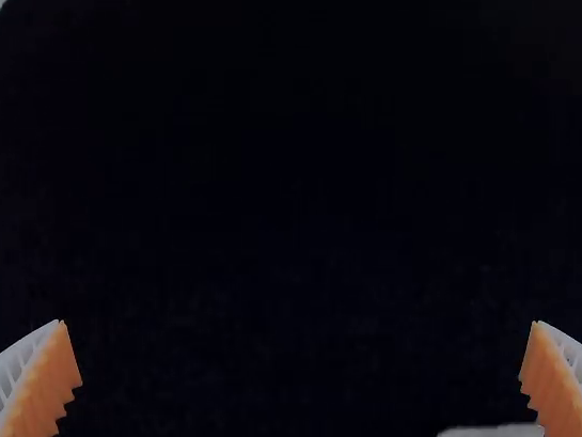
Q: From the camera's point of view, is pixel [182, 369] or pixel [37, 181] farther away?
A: Pixel [37, 181].
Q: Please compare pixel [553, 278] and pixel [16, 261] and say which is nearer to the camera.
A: Pixel [16, 261].
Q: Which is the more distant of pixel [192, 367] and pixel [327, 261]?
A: Pixel [327, 261].
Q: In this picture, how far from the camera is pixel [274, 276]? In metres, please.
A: 0.278 metres.
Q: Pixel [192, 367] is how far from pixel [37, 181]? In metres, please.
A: 0.133 metres.
